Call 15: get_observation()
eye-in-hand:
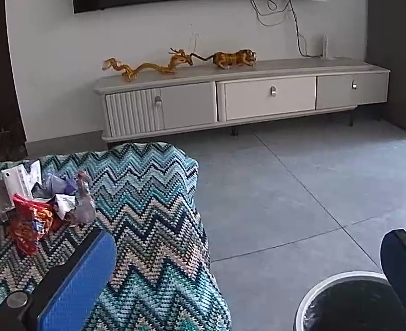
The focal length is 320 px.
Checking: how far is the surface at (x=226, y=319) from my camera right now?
It's about 0.30 metres away.

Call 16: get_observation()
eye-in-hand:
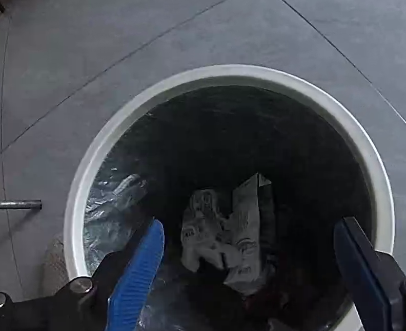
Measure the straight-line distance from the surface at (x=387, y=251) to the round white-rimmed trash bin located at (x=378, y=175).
Roughly 0.05 metres in a straight line.

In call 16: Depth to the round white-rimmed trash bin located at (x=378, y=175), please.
The round white-rimmed trash bin located at (x=378, y=175) sits about 0.19 metres away.

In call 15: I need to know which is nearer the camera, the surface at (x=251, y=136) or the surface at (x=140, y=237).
Looks like the surface at (x=140, y=237).

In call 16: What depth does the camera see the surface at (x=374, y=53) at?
Somewhere near 0.50 metres.

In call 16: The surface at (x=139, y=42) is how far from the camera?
The depth is 0.69 metres.

